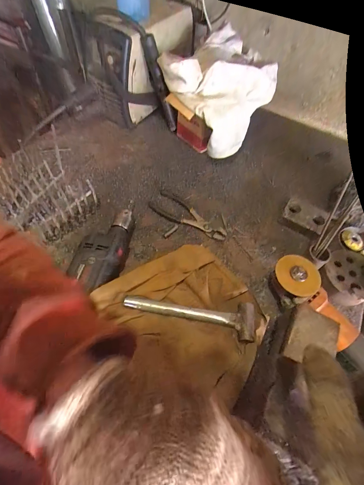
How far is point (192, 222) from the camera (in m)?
0.595
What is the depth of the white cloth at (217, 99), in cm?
61.9
